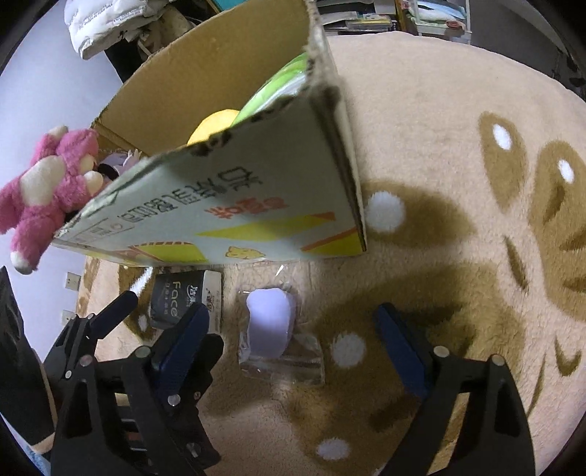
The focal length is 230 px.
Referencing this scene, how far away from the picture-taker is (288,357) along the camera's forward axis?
4.86 inches

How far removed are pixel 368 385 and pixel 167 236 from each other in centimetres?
12.9

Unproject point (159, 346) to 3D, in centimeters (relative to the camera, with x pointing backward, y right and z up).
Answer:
(-7.2, -5.3, -4.1)

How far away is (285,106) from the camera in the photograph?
0.030m

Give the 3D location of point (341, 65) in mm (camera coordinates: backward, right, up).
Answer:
(-193, 56, 200)

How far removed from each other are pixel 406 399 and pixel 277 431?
8.5cm

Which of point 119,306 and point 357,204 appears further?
point 119,306

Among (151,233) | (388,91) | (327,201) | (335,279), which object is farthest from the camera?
(388,91)

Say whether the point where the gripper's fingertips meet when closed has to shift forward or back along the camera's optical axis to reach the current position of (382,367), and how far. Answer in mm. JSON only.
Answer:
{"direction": "back", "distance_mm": 25}

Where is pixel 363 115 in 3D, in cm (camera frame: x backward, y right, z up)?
(-15.7, 5.9, 10.5)

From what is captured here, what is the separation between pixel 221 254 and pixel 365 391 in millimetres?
113

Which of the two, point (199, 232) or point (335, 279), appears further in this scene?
point (335, 279)

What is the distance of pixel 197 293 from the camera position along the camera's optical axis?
13.7cm

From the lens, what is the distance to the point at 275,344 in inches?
4.72

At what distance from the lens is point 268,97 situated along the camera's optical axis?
0.269 feet

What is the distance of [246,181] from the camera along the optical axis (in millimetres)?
50

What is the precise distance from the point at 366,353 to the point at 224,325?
9.6 cm

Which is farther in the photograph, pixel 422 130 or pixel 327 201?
pixel 422 130

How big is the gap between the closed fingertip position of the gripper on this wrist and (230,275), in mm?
54

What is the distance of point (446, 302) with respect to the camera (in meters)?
0.101

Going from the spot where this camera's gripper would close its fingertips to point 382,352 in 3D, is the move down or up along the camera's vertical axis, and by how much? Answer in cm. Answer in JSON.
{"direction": "down", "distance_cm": 2.4}

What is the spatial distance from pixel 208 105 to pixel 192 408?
0.226 m

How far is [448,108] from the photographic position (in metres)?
0.129

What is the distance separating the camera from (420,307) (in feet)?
0.348

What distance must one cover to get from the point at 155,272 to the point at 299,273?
0.495 ft

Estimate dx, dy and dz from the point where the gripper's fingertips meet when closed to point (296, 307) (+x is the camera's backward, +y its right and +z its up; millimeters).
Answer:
(-3, 2, -2)

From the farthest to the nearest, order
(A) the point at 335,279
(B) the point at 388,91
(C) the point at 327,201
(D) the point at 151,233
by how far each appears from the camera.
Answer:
(B) the point at 388,91 > (A) the point at 335,279 > (D) the point at 151,233 > (C) the point at 327,201
